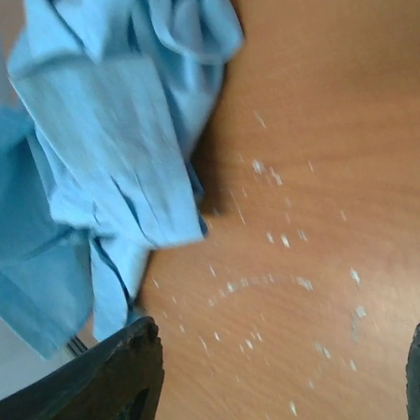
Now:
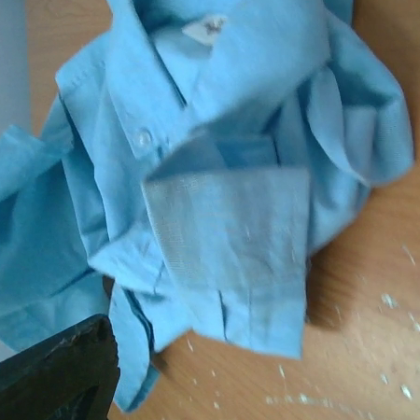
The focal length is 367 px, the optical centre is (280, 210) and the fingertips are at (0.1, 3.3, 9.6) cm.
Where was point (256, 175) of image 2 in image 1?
[108, 66]
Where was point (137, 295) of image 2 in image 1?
[102, 244]
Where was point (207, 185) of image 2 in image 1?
[67, 78]
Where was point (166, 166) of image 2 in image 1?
[35, 70]
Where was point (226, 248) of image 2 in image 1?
[102, 134]
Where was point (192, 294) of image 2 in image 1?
[93, 186]
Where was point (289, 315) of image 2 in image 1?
[181, 197]
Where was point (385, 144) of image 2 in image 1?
[213, 25]
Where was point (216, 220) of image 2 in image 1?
[85, 109]
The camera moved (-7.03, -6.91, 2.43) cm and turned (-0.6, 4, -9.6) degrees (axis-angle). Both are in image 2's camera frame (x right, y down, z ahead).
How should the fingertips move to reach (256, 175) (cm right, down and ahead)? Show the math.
Same point in image 1: (108, 66)
Lens distortion: small
Without the rotation = (108, 66) rotated by (0.6, -4, 9.6) degrees = (103, 27)
Parallax in x = 103 - 256 = -153 px
Pixels from centre = 103 - 280 = -177 px
Depth = (focal length · move right - pixels from centre · move ahead) / parallax = (367 · (-7.03) - (-177) · 2.43) / (-153) = (-2580.01 - (-430.11)) / (-153) = -2149.9 / (-153) = 14.1 cm
Right of the camera = (x - centre x) · depth / focal length = (256 - 280) · 14.1 / 367 = -0.9 cm
Down from the camera = (y - centre y) · depth / focal length = (175 - 210) · 14.1 / 367 = -1.3 cm
From the fingertips = (right, down, depth) - fingertips = (-0.9, -1.3, 14.1) - (0.1, 3.3, 9.6) = (-1.0, -4.6, 4.5) cm
Is that point where the fingertips would close? no
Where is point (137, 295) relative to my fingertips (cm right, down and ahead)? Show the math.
Same point in image 1: (102, 244)
Lens distortion: small
Without the rotation = (102, 244) rotated by (0.6, -4, 9.6) degrees = (66, 208)
Parallax in y = 208 - 295 = -87 px
Pixels from centre = 208 - 210 = -2 px
Depth = (focal length · move down - pixels from centre · move ahead) / parallax = (367 · (-6.91) - (-2) · 2.43) / (-87) = (-2535.97 - (-4.86)) / (-87) = -2531.11 / (-87) = 29.1 cm
Right of the camera = (x - centre x) · depth / focal length = (137 - 280) · 29.1 / 367 = -11.3 cm
Down from the camera = (y - centre y) · depth / focal length = (295 - 210) · 29.1 / 367 = 6.7 cm
From the fingertips = (right, down, depth) - fingertips = (-11.3, 6.7, 29.1) - (0.1, 3.3, 9.6) = (-11.4, 3.4, 19.5) cm
Is that point where the fingertips would close? no
